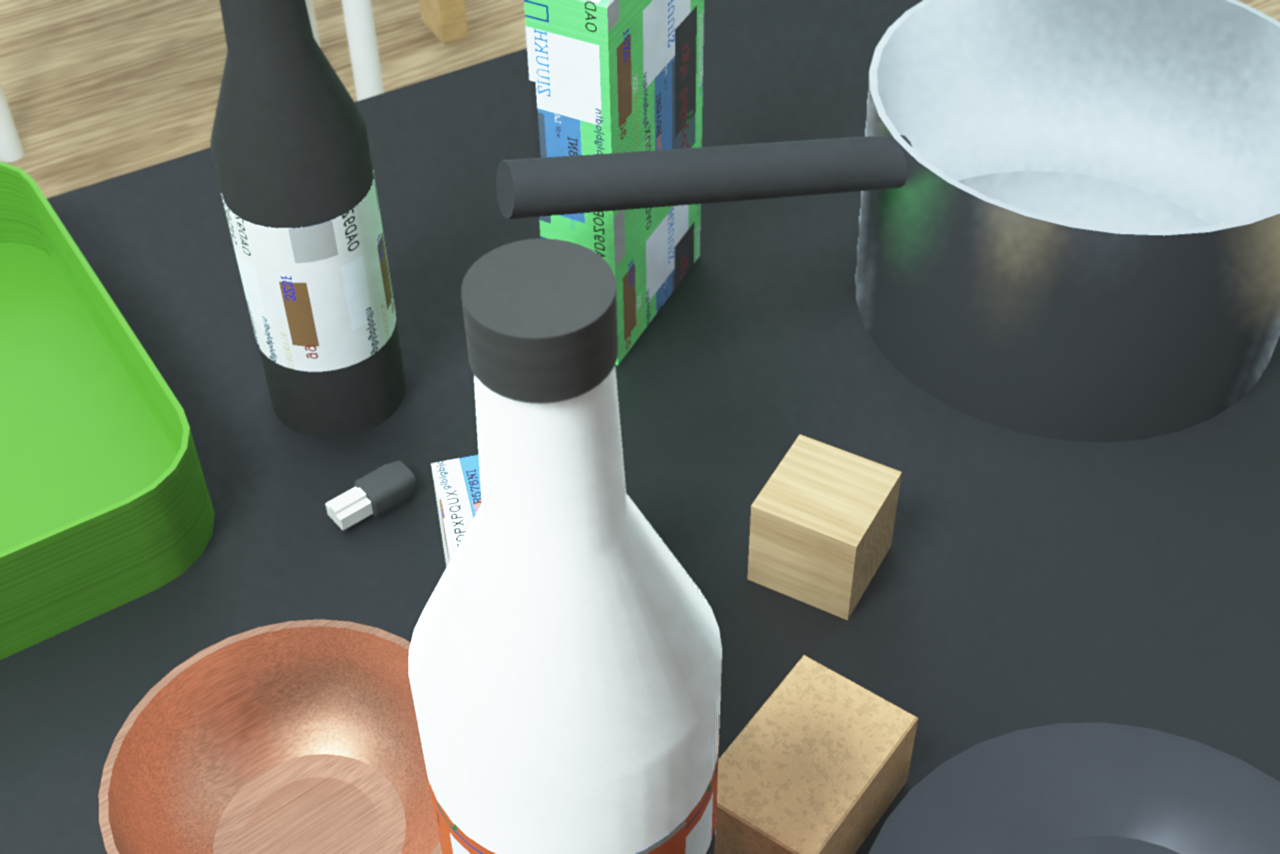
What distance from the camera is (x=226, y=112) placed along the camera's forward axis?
61.5 cm

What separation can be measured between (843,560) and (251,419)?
27.4 cm

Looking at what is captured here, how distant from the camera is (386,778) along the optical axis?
0.586 metres

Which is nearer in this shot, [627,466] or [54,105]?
[627,466]

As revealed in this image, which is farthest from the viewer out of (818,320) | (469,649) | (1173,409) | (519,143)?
(519,143)

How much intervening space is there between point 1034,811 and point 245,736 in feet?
0.916

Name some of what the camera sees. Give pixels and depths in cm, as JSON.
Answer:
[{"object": "plug", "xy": [373, 494], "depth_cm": 67.3}, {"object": "bottle", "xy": [562, 599], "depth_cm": 35.5}]

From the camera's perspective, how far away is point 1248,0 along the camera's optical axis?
2230 mm

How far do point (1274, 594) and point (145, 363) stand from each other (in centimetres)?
46.4

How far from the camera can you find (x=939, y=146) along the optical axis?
812 mm

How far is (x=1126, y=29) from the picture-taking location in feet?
2.551

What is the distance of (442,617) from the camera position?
0.378 metres

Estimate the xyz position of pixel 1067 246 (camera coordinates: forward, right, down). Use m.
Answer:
(0.635, 0.165, -0.070)

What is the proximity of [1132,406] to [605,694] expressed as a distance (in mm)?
396

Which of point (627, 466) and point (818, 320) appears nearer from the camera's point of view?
point (627, 466)

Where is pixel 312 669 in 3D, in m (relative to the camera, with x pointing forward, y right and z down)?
(0.592, -0.118, 0.087)

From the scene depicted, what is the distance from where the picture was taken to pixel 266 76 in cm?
60.1

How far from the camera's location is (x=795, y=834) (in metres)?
0.528
